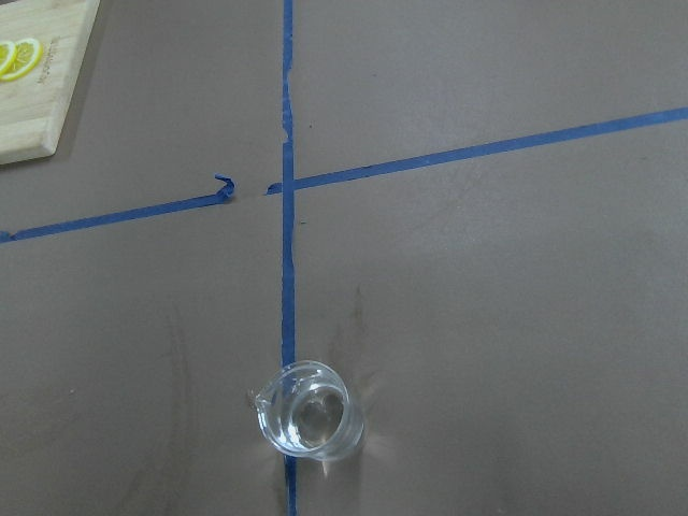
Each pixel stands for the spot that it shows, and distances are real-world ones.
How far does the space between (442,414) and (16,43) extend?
0.586 meters

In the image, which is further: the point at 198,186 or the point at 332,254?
the point at 198,186

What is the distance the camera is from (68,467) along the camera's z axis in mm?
342

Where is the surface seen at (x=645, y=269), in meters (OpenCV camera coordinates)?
(0.192, 0.008, 0.318)

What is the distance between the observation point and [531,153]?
372 mm

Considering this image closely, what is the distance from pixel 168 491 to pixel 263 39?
40.7 cm

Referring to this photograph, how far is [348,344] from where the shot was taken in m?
0.338

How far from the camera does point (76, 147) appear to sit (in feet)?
1.580

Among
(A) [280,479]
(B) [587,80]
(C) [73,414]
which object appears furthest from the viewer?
(B) [587,80]

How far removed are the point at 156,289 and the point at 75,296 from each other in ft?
0.239

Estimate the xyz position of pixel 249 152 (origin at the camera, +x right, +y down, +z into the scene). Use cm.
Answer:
(-8.3, -9.1, 43.2)

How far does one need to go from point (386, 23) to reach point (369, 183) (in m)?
0.178

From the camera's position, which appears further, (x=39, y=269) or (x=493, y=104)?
(x=39, y=269)

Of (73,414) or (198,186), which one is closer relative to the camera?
(73,414)

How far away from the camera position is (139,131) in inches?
18.61

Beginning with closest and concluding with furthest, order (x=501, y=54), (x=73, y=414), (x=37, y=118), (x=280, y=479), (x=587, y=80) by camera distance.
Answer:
1. (x=280, y=479)
2. (x=73, y=414)
3. (x=587, y=80)
4. (x=501, y=54)
5. (x=37, y=118)

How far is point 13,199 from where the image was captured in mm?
470

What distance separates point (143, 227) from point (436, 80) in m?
0.279

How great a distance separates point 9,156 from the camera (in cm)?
48.2

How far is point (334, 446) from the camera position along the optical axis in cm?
28.2

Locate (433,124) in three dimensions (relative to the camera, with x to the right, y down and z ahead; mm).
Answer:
(72, -107, 403)

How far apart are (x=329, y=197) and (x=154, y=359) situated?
0.588 feet

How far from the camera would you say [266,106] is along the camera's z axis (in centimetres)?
45.2
